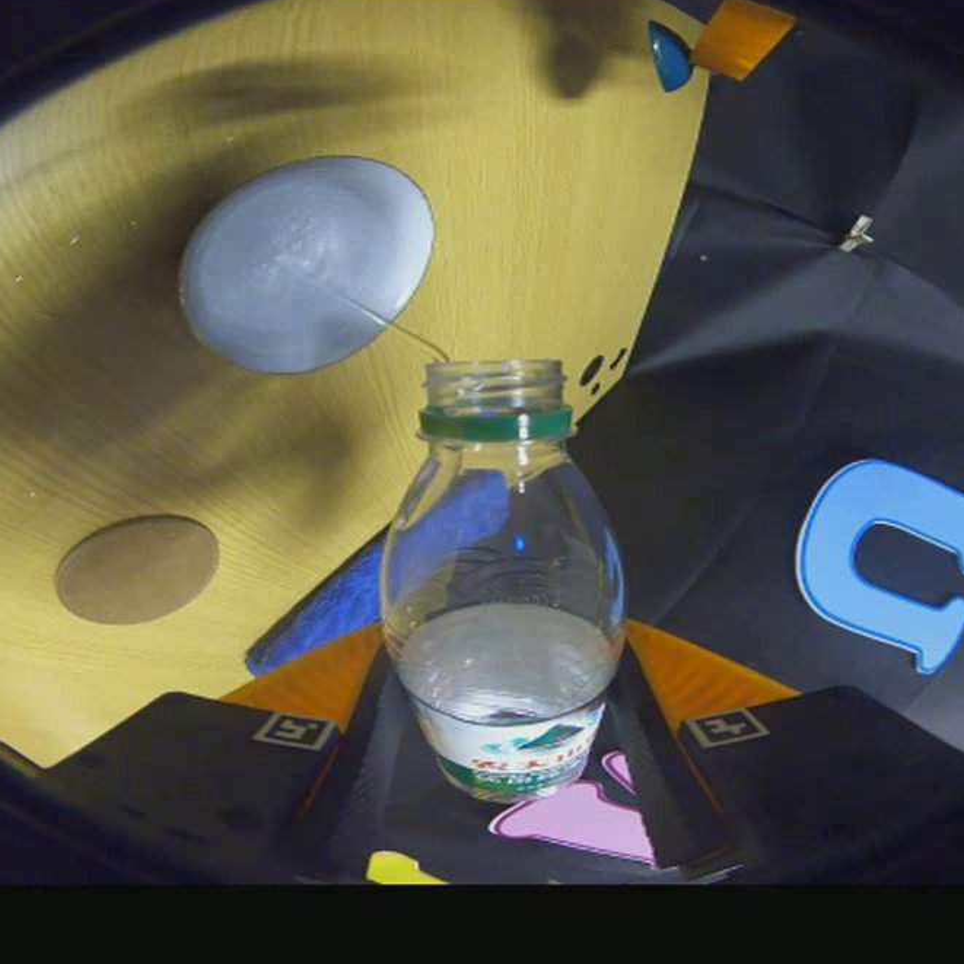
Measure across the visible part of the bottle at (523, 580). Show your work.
Physical size ≈ 5.7 cm
Endpoints: (382, 584), (622, 578)
Apparent size = √((622 − 382)² + (584 − 578)²) = 240 px
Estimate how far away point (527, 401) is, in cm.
9.9
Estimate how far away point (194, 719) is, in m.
0.07
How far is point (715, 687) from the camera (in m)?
0.10
